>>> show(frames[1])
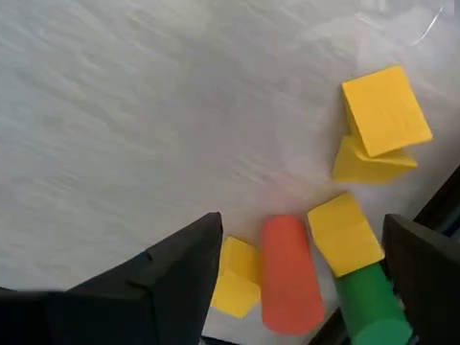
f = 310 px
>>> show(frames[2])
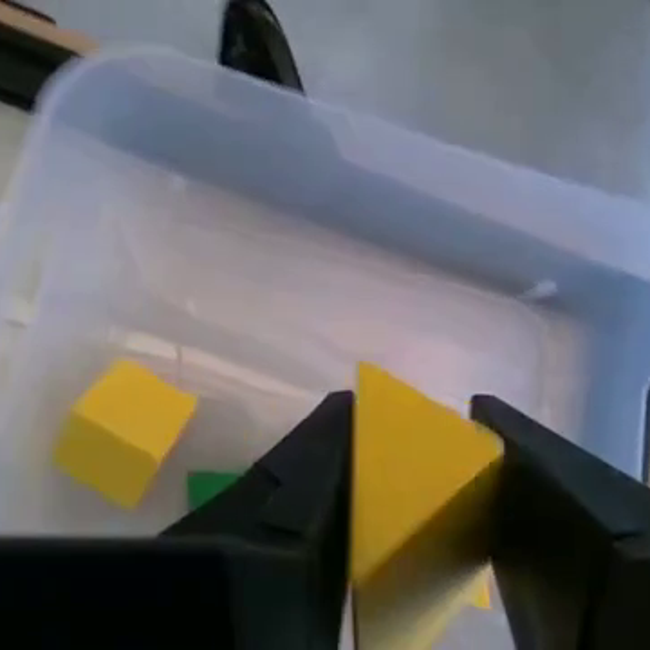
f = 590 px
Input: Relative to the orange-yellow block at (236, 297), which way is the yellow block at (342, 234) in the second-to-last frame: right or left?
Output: right
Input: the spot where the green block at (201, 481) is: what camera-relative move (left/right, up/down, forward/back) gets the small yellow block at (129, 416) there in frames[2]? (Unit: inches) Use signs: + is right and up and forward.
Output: [0.8, -1.0, 0.5]
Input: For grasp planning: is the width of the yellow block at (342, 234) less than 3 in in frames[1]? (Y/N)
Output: Y
